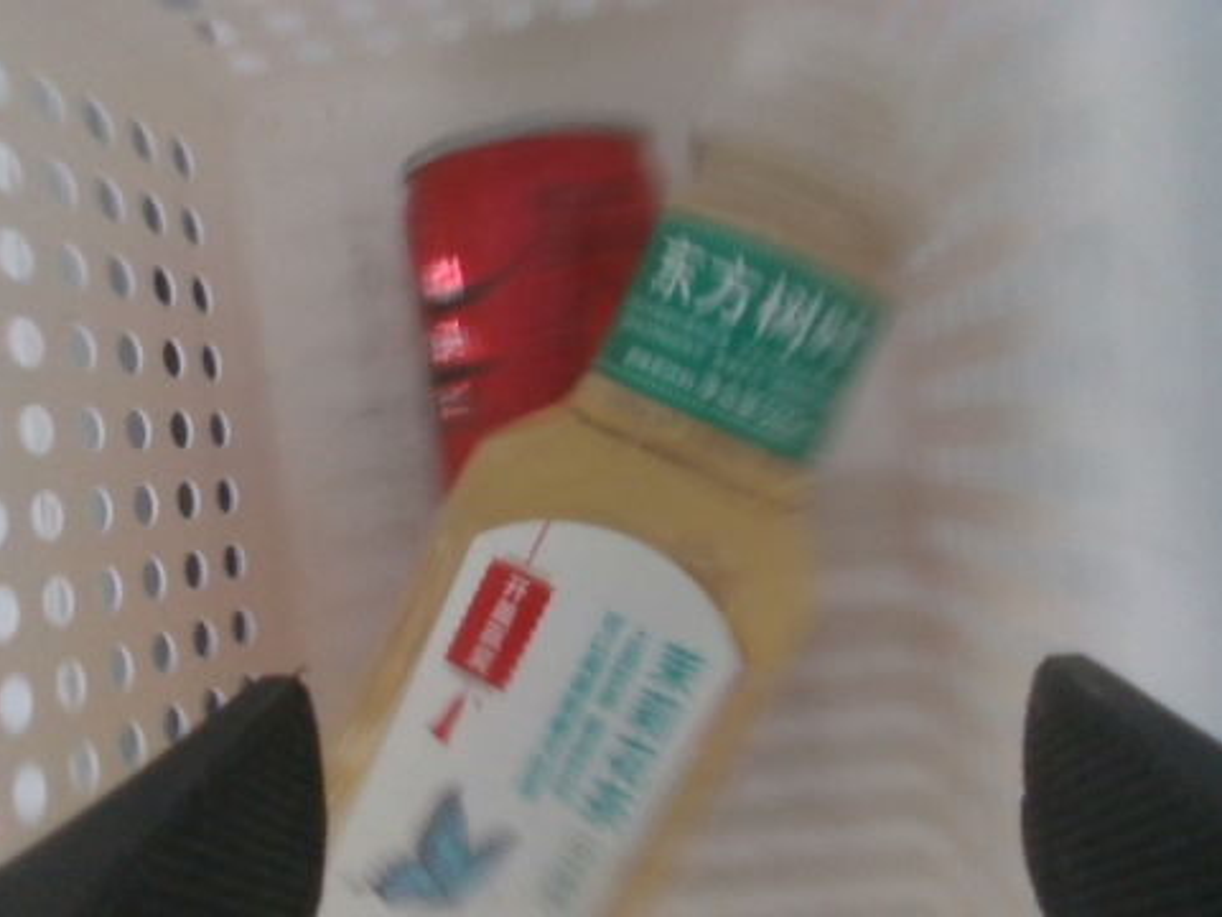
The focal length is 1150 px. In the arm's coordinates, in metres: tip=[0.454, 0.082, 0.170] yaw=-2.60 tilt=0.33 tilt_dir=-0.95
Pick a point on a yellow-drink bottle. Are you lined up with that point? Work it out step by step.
Yellow-drink bottle: pixel (609, 635)
Where the gripper would land: (670, 636)
Gap right in the image: about -0.010 m
Gap up in the image: about 0.000 m
Image right, in the arm's axes = (cos(yaw), sin(yaw)) = (cos(-2.60), sin(-2.60)) = (-0.857, -0.516)
Image up, in the arm's axes = (-sin(yaw), cos(yaw)) = (0.516, -0.857)
Move = gap right * image right + gap up * image up = -0.010 * (-0.857, -0.516) + 0.000 * (0.516, -0.857) = (0.009, 0.005) m
Goal = tip + move = (0.454, 0.082) + (0.009, 0.005) = (0.463, 0.087) m
Length of the move = sqrt(0.009^2 + 0.005^2) = 0.010 m
Lined up (within 0.02 m)? 0.010 < 0.02, so yes
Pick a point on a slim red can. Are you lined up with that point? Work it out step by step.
Slim red can: pixel (505, 281)
Where the gripper would land: (670, 636)
Gap right in the image: about -0.032 m
Gap up in the image: about 0.065 m
Image right, in the arm's axes = (cos(yaw), sin(yaw)) = (cos(-2.60), sin(-2.60)) = (-0.857, -0.516)
Image up, in the arm's axes = (-sin(yaw), cos(yaw)) = (0.516, -0.857)
Move = gap right * image right + gap up * image up = -0.032 * (-0.857, -0.516) + 0.065 * (0.516, -0.857) = (0.061, -0.039) m
Goal = tip + move = (0.454, 0.082) + (0.061, -0.039) = (0.515, 0.043) m
Length of the move = sqrt(0.061^2 + (-0.039)^2) = 0.072 m
Lined up (within 0.02 m)? 0.072 >= 0.02, so no
